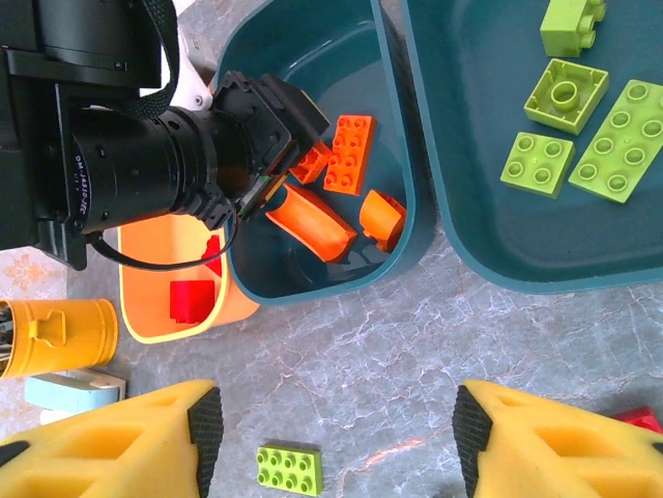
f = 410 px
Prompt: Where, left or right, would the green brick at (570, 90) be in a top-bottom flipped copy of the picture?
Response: right

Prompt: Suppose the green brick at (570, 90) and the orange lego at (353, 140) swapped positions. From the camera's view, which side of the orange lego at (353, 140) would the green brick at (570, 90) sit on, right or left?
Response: left

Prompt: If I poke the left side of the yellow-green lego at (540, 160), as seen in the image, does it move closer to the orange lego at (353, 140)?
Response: no

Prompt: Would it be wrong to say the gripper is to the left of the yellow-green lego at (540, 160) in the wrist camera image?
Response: no

